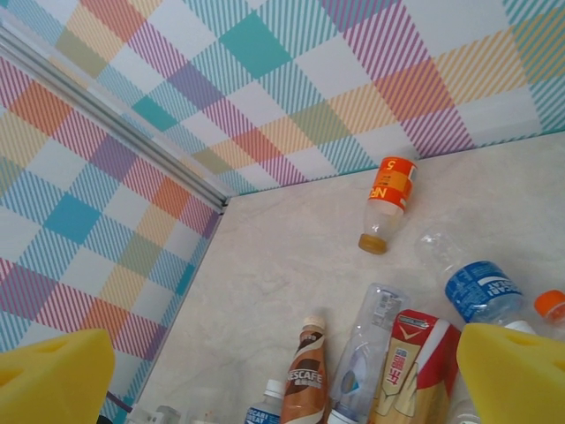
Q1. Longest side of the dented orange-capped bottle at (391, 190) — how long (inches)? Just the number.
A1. 6.0

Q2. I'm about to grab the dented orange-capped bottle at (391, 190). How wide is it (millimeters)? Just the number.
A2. 55

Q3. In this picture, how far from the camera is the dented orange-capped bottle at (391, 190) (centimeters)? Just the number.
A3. 52.1

